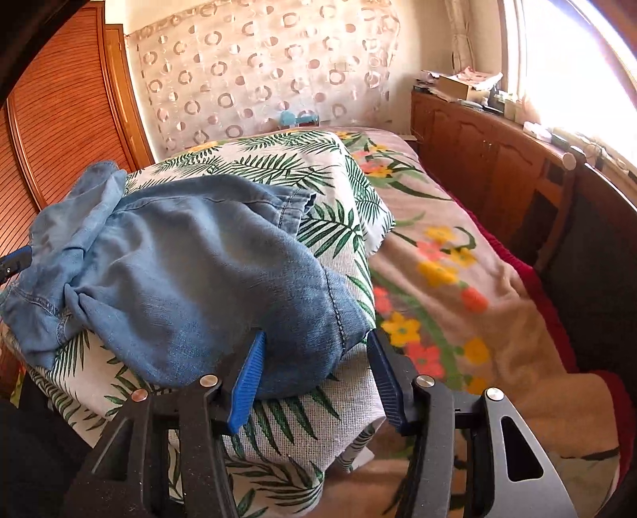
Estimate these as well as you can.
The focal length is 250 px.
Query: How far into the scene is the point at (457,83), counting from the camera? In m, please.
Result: Approximately 0.996 m
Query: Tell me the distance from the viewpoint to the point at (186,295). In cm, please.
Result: Approximately 15.5 cm
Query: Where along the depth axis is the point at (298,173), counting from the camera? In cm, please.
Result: Approximately 28.9 cm
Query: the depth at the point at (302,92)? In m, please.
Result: Approximately 1.578 m
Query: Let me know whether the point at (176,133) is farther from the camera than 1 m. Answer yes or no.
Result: Yes
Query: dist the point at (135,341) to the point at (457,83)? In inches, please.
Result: Approximately 71.1 in
